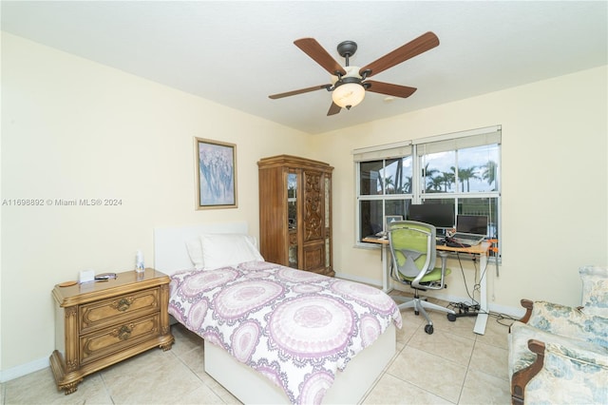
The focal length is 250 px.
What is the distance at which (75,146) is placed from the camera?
6.88ft

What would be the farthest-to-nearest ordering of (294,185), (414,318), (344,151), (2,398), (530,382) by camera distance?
(344,151), (294,185), (414,318), (2,398), (530,382)

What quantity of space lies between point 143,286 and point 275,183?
189 cm

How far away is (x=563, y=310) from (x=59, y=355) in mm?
3734

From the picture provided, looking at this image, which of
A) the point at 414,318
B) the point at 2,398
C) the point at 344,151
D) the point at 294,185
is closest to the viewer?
the point at 2,398

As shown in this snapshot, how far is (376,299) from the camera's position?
6.09 ft

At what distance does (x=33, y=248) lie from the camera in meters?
1.91

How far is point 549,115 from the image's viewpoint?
2.58 metres

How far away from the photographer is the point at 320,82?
2539 millimetres

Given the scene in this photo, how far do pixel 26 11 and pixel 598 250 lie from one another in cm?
503

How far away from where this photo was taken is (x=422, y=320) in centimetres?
271

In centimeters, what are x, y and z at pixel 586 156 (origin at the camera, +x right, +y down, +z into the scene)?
(278, -45, 242)

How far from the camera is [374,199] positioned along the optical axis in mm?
3959

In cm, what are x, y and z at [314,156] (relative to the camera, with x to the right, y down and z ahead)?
(20, -86, 459)

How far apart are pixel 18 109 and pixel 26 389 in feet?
6.65

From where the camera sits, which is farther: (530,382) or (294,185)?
(294,185)

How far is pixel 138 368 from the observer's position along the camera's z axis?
1957 millimetres

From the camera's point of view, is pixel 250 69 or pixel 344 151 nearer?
pixel 250 69

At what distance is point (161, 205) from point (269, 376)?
206 cm

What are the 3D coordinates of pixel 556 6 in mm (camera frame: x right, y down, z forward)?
(1641, -1276, 1600)

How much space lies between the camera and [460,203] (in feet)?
10.5

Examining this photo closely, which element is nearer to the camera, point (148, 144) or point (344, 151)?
point (148, 144)

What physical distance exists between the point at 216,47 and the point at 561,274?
397 cm
